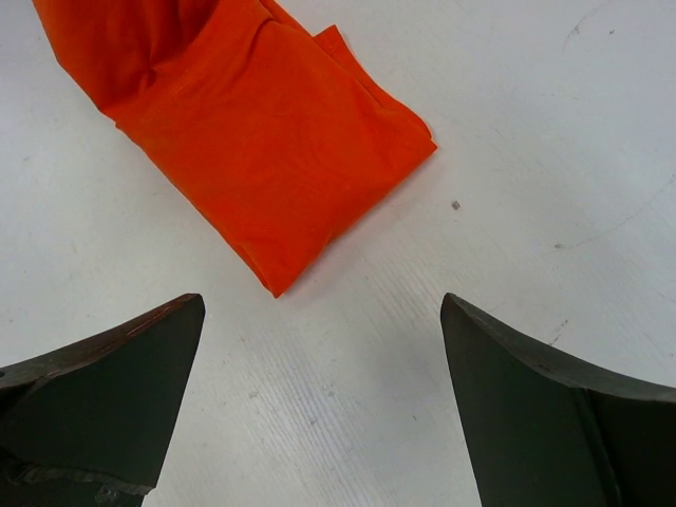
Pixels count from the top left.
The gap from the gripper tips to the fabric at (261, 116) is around 20.1 centimeters.
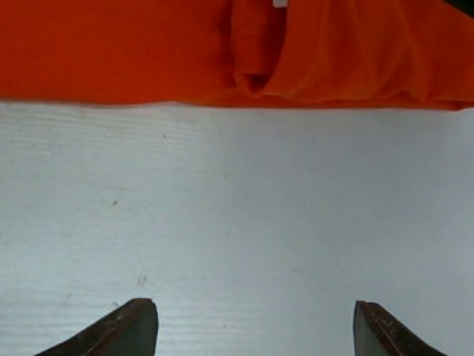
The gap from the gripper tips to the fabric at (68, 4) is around 19.8 centimeters.
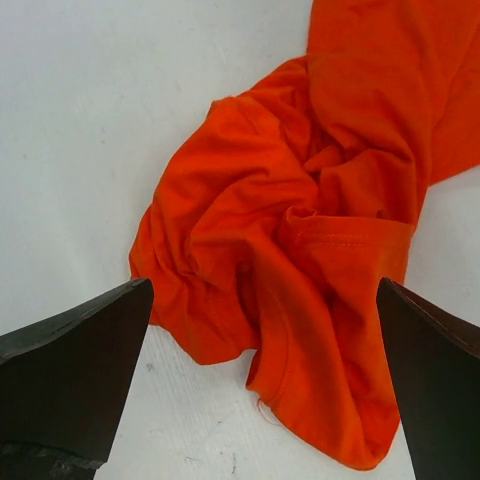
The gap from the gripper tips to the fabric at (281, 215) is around 14.0 centimeters.
